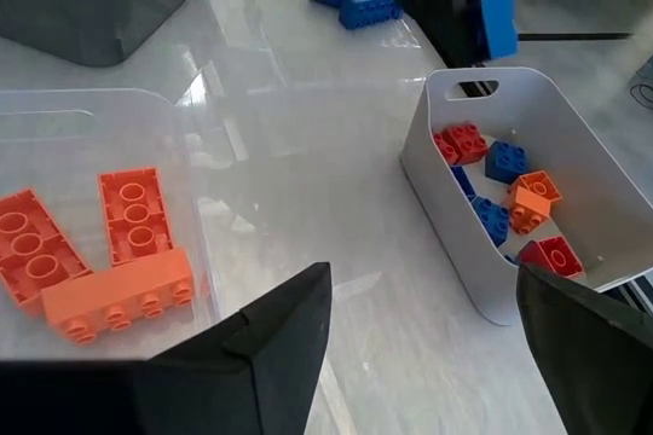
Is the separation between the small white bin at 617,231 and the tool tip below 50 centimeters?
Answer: Yes.
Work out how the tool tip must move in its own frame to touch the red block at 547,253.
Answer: Right 10.8 centimeters, then down 7.0 centimeters, then forward 16.5 centimeters.
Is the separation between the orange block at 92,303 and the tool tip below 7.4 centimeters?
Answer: No.
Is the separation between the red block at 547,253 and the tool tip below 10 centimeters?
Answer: No.
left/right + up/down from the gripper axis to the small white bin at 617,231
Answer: Right 17.8 centimeters, then down 6.7 centimeters.
